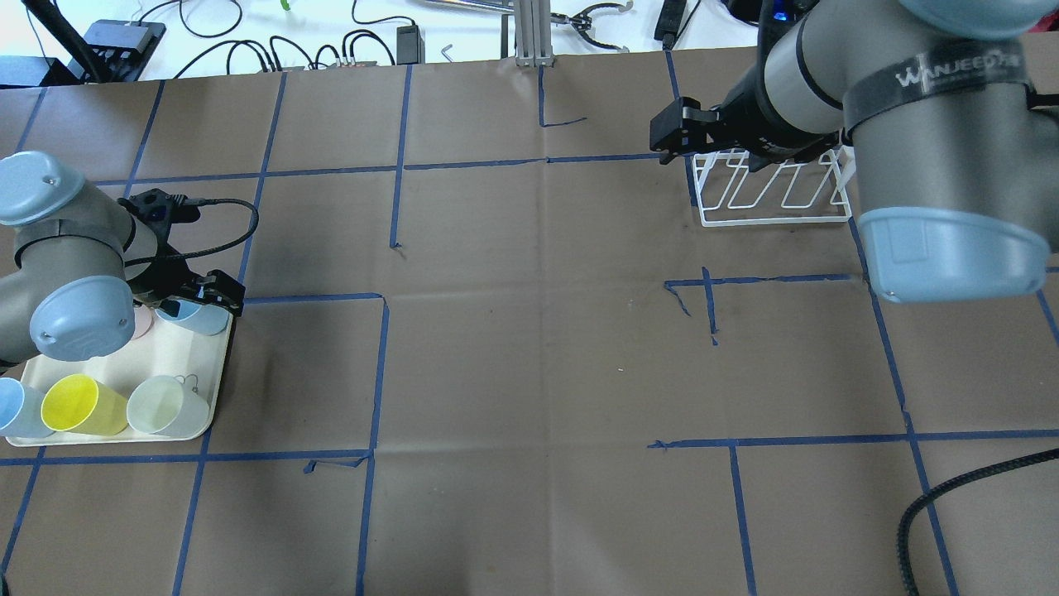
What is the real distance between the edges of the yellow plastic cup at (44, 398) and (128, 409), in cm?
11.8
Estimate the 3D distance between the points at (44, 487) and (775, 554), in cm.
98.4
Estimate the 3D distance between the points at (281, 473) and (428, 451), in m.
0.203
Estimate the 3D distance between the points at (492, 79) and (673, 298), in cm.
53.3
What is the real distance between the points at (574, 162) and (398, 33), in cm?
53.6
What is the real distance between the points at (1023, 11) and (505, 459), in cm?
67.9
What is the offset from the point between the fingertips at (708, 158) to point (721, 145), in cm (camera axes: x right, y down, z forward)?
-1.6, 0.9, -8.6
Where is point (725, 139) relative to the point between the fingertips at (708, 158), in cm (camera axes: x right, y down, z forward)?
-1.2, 0.5, -8.8
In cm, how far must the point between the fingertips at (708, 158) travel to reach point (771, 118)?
16.2
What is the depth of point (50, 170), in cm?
52.5
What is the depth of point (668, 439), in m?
0.781
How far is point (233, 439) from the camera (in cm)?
81.3
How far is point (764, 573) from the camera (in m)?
0.712
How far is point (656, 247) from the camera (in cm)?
90.3
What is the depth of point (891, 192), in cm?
28.8
